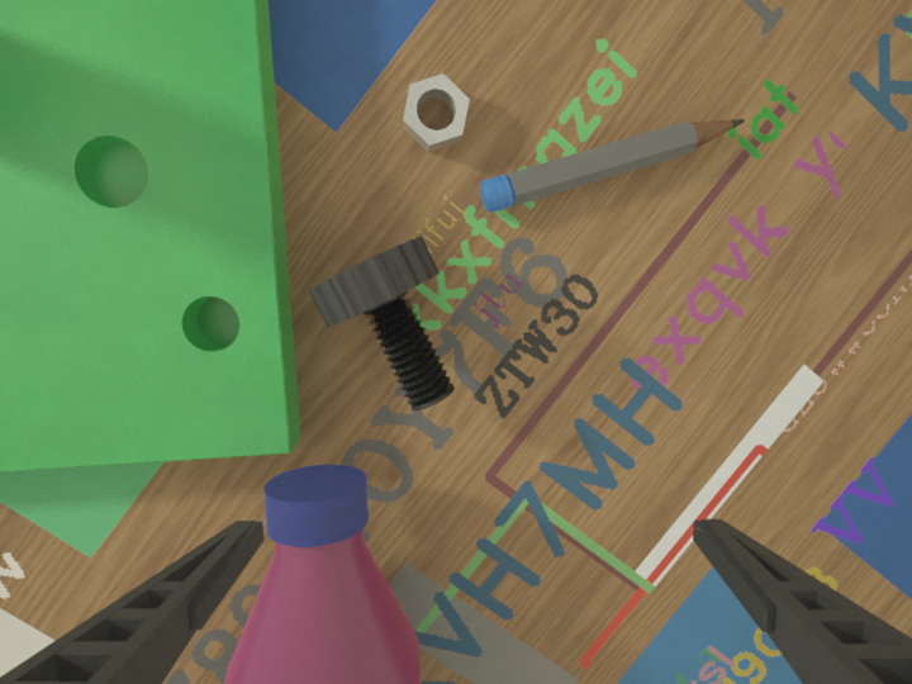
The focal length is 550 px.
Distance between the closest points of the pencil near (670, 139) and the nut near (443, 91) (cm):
1.5 centimeters
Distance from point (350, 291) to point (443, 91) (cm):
7.3 centimeters
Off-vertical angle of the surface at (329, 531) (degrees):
69 degrees
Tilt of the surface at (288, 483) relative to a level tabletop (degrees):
90 degrees
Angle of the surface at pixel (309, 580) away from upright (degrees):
66 degrees
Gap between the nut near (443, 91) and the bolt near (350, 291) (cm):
3.0 centimeters
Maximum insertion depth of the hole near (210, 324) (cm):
1.3 centimeters
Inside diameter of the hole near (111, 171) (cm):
2.0 centimeters
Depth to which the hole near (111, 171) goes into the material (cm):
0.7 centimeters
